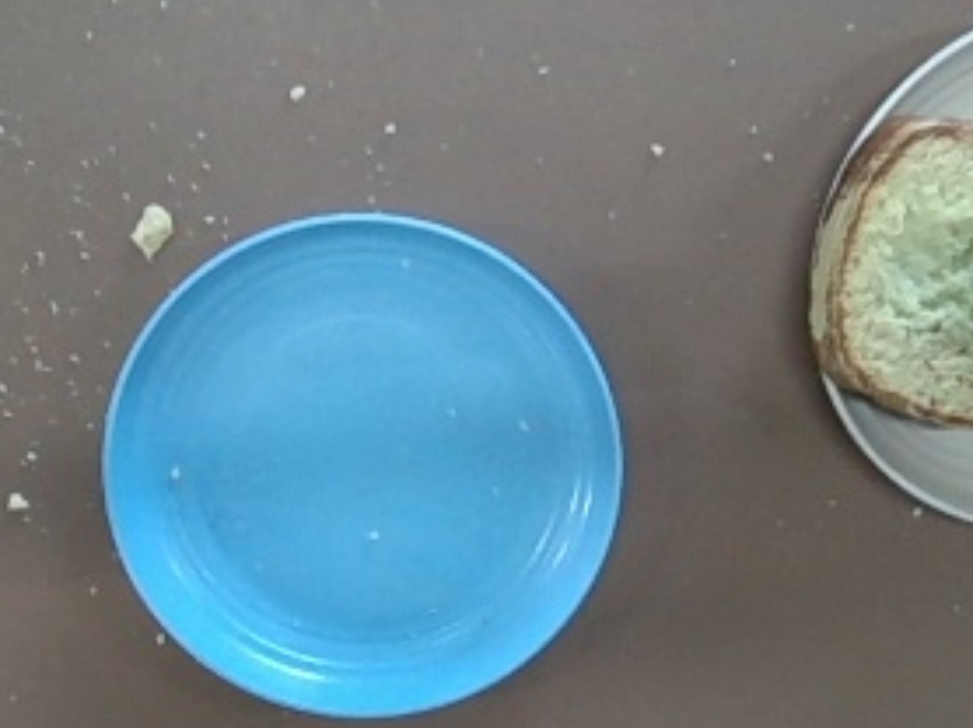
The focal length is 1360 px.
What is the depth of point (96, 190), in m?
0.513
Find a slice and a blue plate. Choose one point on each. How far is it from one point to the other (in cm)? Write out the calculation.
Slice: pixel (918, 225), depth ≈ 47.9 cm
Blue plate: pixel (365, 467), depth ≈ 53.7 cm
Difference in the image plane ≈ 21.5 cm
Depth difference = 53.7 - 47.9 = 5.8 cm
Total distance = sqrt(difference in the image plane^2 + depth difference^2) = sqrt(21.5^2 + 5.8^2) = 22.3 cm
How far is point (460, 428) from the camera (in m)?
0.532
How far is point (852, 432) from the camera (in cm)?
52.0
